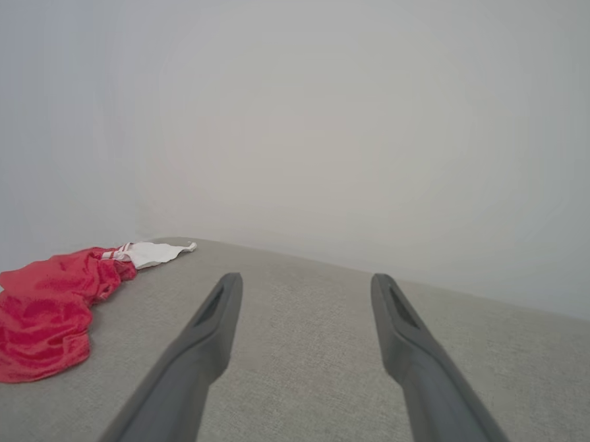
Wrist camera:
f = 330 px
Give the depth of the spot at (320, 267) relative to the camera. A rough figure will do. Roughly 50 cm from the viewpoint.
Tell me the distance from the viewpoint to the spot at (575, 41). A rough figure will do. Approximately 42 cm.
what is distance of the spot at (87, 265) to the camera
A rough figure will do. Approximately 44 cm.
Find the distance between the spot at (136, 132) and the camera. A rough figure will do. Somewhere near 92 cm.
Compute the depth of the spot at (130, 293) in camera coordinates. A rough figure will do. Maybe 44 cm.
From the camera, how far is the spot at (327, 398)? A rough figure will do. About 25 cm from the camera.
